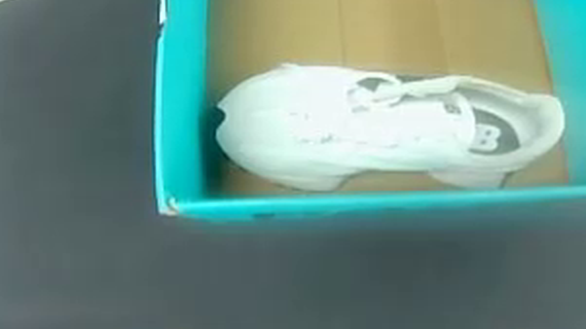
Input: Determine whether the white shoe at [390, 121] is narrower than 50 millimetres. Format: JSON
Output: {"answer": false}
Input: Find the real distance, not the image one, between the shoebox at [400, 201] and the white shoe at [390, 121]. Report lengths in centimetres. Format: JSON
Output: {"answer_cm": 8.9}
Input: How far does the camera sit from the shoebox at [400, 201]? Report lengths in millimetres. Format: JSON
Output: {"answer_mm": 232}
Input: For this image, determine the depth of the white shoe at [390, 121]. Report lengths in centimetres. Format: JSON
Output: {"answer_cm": 29.9}
